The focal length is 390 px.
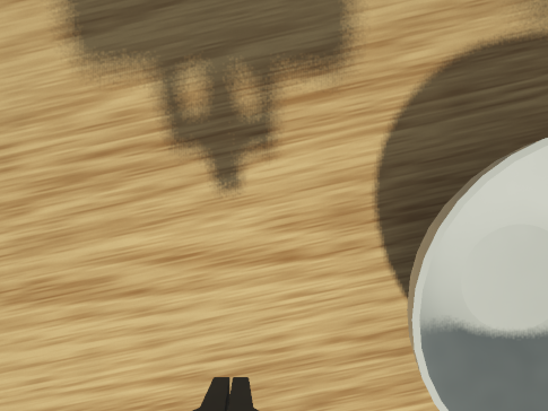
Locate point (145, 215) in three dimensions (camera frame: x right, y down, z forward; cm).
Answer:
(-6.8, 0.5, 20.3)

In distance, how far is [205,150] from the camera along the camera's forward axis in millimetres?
201

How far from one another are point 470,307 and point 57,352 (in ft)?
0.746

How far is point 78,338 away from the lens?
208mm

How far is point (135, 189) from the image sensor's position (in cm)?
20.1

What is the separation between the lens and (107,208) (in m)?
0.202

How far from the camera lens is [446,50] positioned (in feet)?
0.653

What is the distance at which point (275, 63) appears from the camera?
19.8cm

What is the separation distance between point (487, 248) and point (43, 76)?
0.244 meters

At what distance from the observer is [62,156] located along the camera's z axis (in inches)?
7.84

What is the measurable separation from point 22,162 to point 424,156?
20.8 centimetres

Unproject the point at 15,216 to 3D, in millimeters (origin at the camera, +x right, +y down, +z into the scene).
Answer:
(-136, 6, 201)

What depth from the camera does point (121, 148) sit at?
0.200 m

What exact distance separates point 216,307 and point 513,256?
0.160 m
